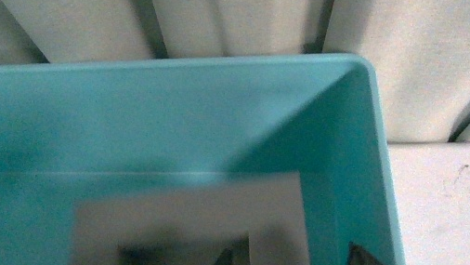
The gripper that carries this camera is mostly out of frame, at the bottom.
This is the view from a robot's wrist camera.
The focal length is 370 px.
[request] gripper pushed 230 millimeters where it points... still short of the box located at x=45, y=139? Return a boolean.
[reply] false
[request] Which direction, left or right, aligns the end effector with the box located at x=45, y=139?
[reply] left
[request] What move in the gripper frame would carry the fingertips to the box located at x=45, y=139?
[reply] 141 millimeters left; 34 millimeters down; 146 millimeters forward
